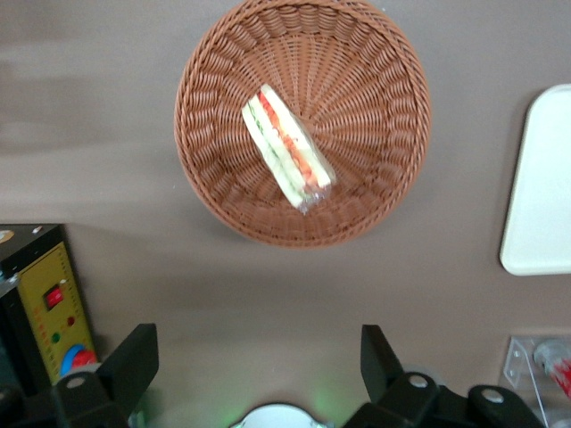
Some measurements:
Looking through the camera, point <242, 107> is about 429 mm away.
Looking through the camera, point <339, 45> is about 399 mm away.
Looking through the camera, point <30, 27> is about 408 mm away.
